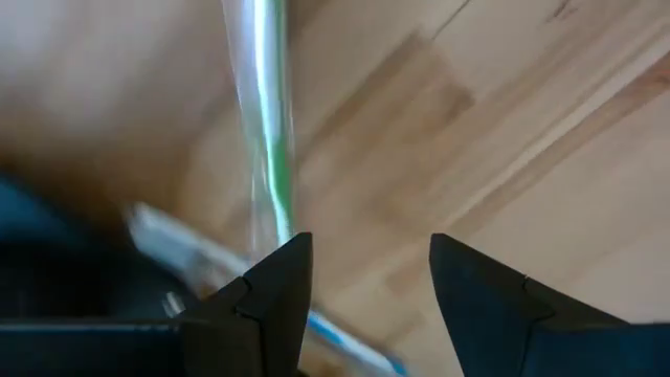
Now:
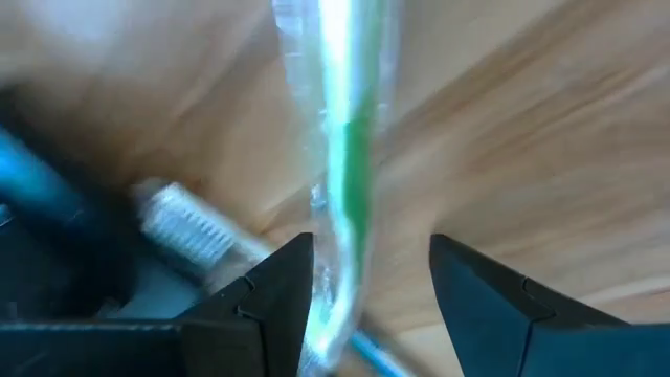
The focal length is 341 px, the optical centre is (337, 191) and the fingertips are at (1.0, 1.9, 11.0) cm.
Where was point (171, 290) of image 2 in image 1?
[152, 289]
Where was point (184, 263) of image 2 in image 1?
[165, 267]
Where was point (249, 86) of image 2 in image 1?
[208, 127]
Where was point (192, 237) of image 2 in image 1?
[168, 245]
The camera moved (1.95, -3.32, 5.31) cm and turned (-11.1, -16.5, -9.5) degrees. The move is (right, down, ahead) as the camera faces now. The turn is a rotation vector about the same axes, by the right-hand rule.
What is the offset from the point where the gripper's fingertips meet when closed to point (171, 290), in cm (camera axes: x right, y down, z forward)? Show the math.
Match in image 1: (152, 289)
Lens distortion: small
With the camera's turn undone = (152, 289) rotated by (11.1, 16.5, 9.5) degrees = (261, 194)
Disparity in y = 194 − 290 = -96 px
Pixels from centre = 194 − 191 = 3 px
Depth = (focal length × move down − pixels from centre × move ahead) / disparity = (341 × (-3.32) − 3 × 5.31) / (-96) = (-1132.12 − 15.93) / (-96) = -1148.05 / (-96) = 12.0 cm
Right of the camera = (x − centre x) × depth / focal length = (171 − 337) × 12.0 / 341 = -5.8 cm
Down from the camera = (y − centre y) × depth / focal length = (290 − 191) × 12.0 / 341 = 3.5 cm
Offset = (right, down, depth) − fingertips = (-5.8, 3.5, 12.0) − (1.0, 1.9, 11.0) = (-6.8, 1.6, 1.0) cm
Between the fingers? no
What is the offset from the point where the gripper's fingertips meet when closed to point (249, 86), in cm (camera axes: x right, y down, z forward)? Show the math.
Match in image 1: (208, 127)
Lens distortion: small
With the camera's turn undone = (208, 127) rotated by (11.1, 16.5, 9.5) degrees = (325, 48)
Disparity in x = 325 − 249 = 76 px
Pixels from centre = 325 − 337 = -12 px
Depth = (focal length × move right − pixels from centre × move ahead) / disparity = (341 × 1.95 − (-12) × 5.31) / 76 = (664.95 − (-63.72)) / 76 = 728.67 / 76 = 9.6 cm
Right of the camera = (x − centre x) × depth / focal length = (249 − 337) × 9.6 / 341 = -2.5 cm
Down from the camera = (y − centre y) × depth / focal length = (86 − 191) × 9.6 / 341 = -3.0 cm
Offset = (right, down, depth) − fingertips = (-2.5, -3.0, 9.6) − (1.0, 1.9, 11.0) = (-3.5, -4.9, -1.4) cm
Between the fingers? no
